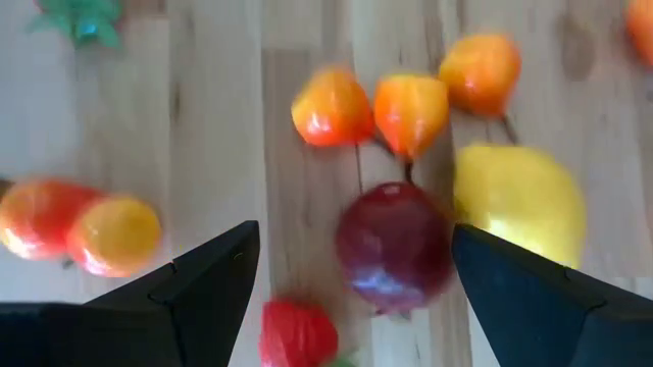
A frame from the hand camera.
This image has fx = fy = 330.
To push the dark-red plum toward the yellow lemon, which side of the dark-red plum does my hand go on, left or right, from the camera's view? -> left
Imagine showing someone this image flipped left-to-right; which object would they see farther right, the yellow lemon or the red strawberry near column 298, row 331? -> the red strawberry
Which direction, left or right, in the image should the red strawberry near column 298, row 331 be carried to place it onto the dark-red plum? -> right
